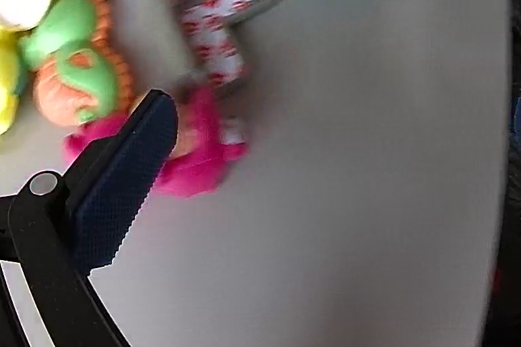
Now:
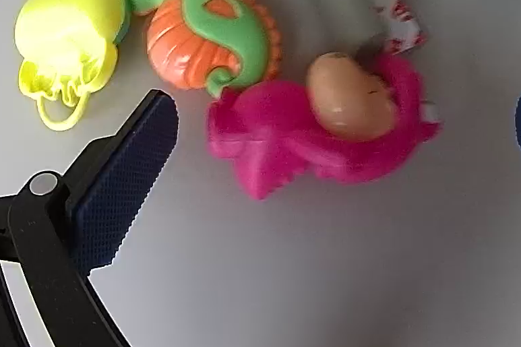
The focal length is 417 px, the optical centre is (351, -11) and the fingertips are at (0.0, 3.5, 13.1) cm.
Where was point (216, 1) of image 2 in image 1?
[77, 55]
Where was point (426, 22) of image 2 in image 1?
[256, 54]
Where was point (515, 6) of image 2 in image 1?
[350, 29]
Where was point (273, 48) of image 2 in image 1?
[123, 89]
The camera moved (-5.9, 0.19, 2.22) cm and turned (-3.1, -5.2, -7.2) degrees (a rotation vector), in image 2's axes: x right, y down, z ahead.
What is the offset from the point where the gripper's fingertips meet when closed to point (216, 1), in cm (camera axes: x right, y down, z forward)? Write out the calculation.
In image 1: (77, 55)
Lens distortion: too large to triangulate
Estimated depth ≈ 13.9 cm
Right of the camera ≈ -4.7 cm
Down from the camera ≈ 0.4 cm
Offset = (right, down, depth) - fingertips = (-4.7, 0.4, 13.9) - (0.0, 3.5, 13.1) = (-4.7, -3.1, 0.8) cm
Would the fingertips close on that exact spot? no
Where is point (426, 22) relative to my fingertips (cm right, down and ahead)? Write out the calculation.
In image 1: (256, 54)
Lens distortion: small
With the camera's turn undone = (256, 54) rotated by (3.1, 5.2, 7.2) degrees = (290, 20)
Shift in x = 290 - 426 = -136 px
Pixels from centre = 290 - 351 = -61 px
Depth = (focal length · move right - pixels from centre · move ahead) / shift = (417 · (-5.9) - (-61) · 2.22) / (-136) = (-2460.3 - (-135.42)) / (-136) = -2324.88 / (-136) = 17.1 cm
Right of the camera = (x - centre x) · depth / focal length = (426 - 351) · 17.1 / 417 = 3.1 cm
Down from the camera = (y - centre y) · depth / focal length = (22 - (-11)) · 17.1 / 417 = 1.4 cm
Offset = (right, down, depth) - fingertips = (3.1, 1.4, 17.1) - (0.0, 3.5, 13.1) = (3.1, -2.1, 4.0) cm
Would the fingertips close on that exact spot? no
